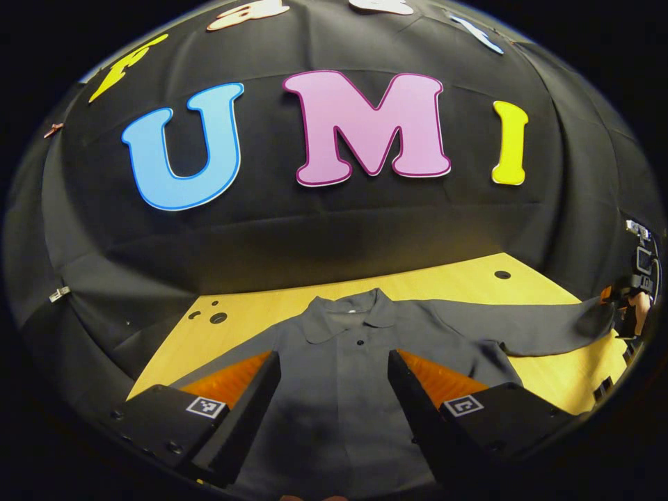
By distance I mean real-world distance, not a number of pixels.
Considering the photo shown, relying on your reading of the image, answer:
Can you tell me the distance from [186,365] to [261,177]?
508mm

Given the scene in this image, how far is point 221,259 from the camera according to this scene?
56.0 centimetres

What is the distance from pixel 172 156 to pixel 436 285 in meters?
0.762

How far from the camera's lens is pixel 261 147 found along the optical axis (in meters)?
0.405

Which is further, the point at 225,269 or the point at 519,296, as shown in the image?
the point at 225,269

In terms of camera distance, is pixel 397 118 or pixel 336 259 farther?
pixel 336 259

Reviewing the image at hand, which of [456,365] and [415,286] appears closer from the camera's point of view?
[456,365]

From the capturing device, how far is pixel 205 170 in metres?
0.407

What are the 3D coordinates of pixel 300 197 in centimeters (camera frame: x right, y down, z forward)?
(-7.4, -13.4, 47.7)

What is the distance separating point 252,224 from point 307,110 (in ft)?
1.043

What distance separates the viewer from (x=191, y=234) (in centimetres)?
49.9

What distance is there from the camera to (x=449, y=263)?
25.05 inches

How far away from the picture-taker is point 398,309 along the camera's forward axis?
472 mm

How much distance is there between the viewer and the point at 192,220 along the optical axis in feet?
1.563

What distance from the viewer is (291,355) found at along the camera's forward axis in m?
0.371

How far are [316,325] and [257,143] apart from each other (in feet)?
1.508

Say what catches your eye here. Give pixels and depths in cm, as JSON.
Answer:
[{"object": "dark grey collared shirt", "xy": [340, 390], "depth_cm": 27.8}, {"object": "wooden table", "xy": [445, 285], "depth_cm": 54.6}]

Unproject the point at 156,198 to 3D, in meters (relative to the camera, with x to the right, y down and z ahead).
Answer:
(-0.442, -0.151, 0.412)
